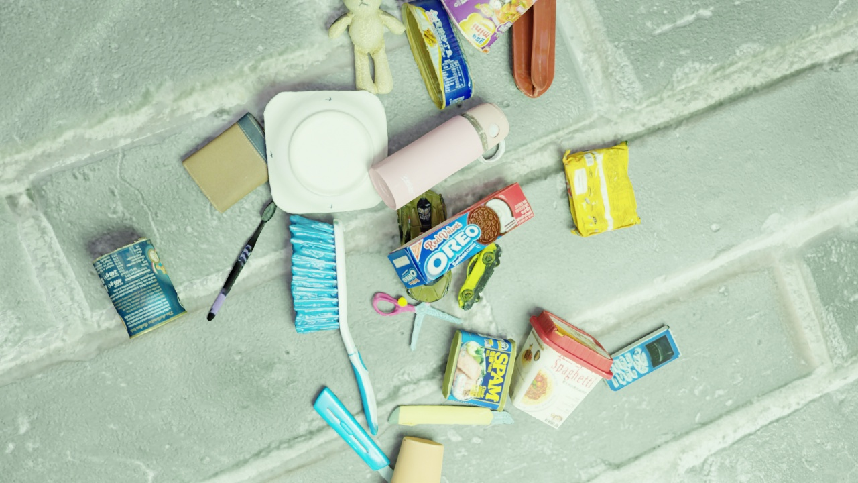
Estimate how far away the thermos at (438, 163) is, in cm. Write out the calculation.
Edge pixels: (374, 188), (508, 121)
Real span across the view ~ 20.4 cm
Apparent span = sqrt((508 - 374)**2 + (188 - 121)**2) = 150 px
Focal length ~ 620 px
Distance = focal length * real span / apparent span = 620 * 20.4 / 150 = 84.3 cm
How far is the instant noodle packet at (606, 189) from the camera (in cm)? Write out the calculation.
Edge pixels: (594, 149), (607, 231)
Real span across the view ~ 12.1 cm
Apparent span = sqrt((607 - 594)**2 + (231 - 149)**2) = 83 px
Distance = focal length * real span / apparent span = 620 * 12.1 / 83 = 90.4 cm
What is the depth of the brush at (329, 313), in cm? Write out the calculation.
Edge pixels: (331, 224), (373, 436)
Real span across the view ~ 29.7 cm
Apparent span = sqrt((373 - 331)**2 + (436 - 224)**2) = 216 px
Distance = focal length * real span / apparent span = 620 * 29.7 / 216 = 85.2 cm
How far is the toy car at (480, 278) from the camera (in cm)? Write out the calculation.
Edge pixels: (496, 243), (460, 308)
Real span across the view ~ 10.4 cm
Apparent span = sqrt((496 - 460)**2 + (308 - 243)**2) = 74 px
Distance = focal length * real span / apparent span = 620 * 10.4 / 74 = 87.1 cm
